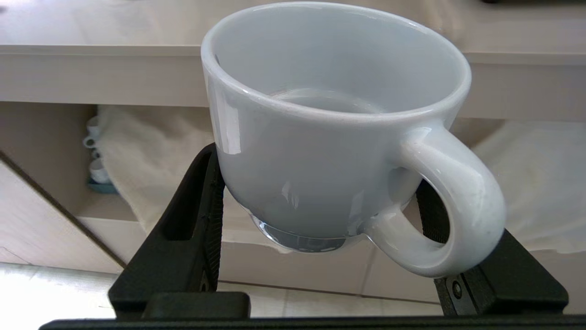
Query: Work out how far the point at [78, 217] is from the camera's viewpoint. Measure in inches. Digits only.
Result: 32.4
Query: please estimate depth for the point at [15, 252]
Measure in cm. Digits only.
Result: 104.8
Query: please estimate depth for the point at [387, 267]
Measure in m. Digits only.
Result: 0.818
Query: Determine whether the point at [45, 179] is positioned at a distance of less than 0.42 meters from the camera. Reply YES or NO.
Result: NO
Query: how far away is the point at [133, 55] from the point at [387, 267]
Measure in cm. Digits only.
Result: 75.9
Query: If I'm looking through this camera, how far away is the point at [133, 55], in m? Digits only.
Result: 0.413
